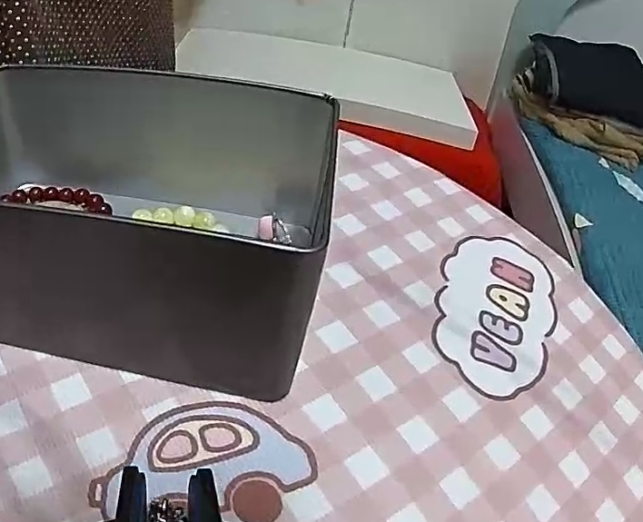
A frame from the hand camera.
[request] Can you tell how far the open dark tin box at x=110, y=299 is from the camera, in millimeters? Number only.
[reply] 157
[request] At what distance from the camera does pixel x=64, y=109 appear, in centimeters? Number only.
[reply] 21.4
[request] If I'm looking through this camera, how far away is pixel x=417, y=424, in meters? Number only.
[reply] 0.192
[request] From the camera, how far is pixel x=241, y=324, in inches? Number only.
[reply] 6.3
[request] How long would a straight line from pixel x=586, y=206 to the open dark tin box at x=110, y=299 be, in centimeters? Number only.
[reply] 93.1
